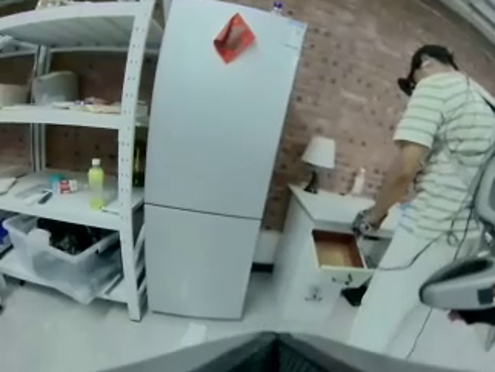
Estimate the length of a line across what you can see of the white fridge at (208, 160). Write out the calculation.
Physical size ≈ 52.4 cm
Edges: (147, 147), (270, 173)
Apparent size = √((270 - 147)² + (173 - 147)²) = 126 px
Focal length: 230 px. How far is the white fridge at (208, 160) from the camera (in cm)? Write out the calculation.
Depth = focal length · physical size / apparent size = 230 · 52.4 / 126 = 95.7 cm
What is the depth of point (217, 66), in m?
0.774
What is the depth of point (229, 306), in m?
1.244
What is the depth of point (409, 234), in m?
0.757
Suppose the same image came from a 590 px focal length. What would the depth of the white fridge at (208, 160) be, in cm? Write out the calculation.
Depth = focal length · physical size / apparent size = 590 · 52.4 / 126 = 245.4 cm
